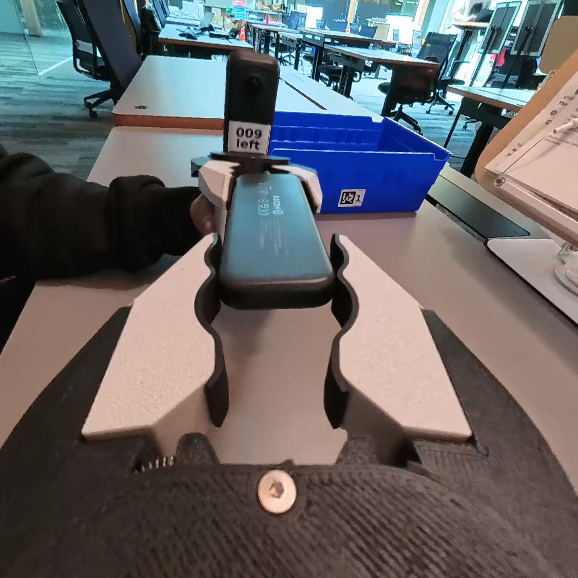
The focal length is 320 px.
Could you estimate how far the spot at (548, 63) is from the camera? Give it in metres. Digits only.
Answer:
1.585
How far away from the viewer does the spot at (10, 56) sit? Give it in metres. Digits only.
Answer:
4.068
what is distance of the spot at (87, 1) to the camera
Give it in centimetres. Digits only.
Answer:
95.0
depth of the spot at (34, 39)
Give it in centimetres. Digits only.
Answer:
418.6
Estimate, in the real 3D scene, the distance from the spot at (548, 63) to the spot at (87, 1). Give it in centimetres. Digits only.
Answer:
205.8
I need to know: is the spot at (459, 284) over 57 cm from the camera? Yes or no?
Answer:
No
